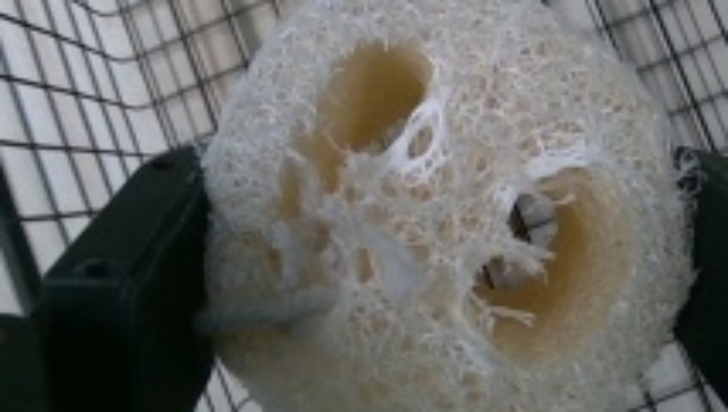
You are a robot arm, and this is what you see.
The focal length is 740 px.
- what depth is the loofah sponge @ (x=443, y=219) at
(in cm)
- About 7.3 cm.
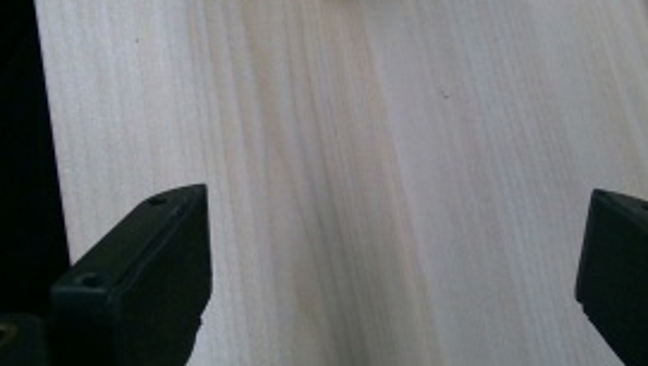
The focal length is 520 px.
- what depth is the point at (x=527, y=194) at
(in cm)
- About 17.0 cm.
